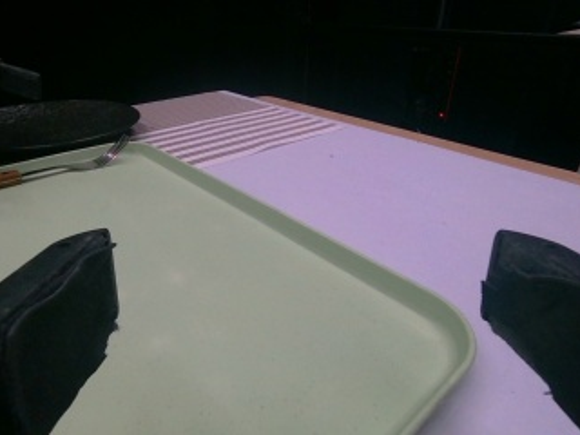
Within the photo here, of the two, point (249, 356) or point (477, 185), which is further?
point (477, 185)

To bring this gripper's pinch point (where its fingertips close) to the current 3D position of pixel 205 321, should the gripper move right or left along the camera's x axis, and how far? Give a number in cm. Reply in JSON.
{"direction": "left", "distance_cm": 4.4}

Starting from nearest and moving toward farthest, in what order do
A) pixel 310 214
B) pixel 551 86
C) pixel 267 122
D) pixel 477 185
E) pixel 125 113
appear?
pixel 310 214 → pixel 477 185 → pixel 125 113 → pixel 267 122 → pixel 551 86

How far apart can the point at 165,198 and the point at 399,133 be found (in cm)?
32.3

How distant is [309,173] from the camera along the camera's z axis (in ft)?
1.257

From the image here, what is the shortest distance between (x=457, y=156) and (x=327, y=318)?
30.9 cm

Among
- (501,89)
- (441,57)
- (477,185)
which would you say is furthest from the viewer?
(441,57)

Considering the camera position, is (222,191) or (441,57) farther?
(441,57)

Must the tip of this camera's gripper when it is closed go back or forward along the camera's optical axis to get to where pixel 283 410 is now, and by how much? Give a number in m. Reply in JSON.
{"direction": "forward", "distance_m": 0.044}

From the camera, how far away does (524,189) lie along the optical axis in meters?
0.370

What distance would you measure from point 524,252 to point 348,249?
156 mm

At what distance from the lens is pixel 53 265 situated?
0.229 feet

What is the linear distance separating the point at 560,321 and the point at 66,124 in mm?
525

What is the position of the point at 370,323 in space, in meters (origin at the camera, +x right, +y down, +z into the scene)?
(0.040, 0.054, 0.202)

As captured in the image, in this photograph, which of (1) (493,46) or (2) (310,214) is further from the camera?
(1) (493,46)

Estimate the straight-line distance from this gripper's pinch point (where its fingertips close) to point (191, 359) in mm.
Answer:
97

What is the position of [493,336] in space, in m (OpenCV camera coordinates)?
(0.101, 0.059, 0.203)

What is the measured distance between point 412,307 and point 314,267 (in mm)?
60

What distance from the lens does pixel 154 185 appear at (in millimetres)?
337

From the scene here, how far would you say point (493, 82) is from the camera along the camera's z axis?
1.648m

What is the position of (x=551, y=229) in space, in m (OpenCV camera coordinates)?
(0.195, 0.009, 0.306)

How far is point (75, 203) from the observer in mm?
304

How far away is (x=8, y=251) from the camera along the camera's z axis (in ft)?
0.800

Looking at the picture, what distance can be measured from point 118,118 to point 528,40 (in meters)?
1.066

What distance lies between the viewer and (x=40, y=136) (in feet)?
1.385

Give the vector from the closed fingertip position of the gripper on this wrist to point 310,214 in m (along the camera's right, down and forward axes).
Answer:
(0.014, -0.009, 0.196)

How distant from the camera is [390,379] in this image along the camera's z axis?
173 mm
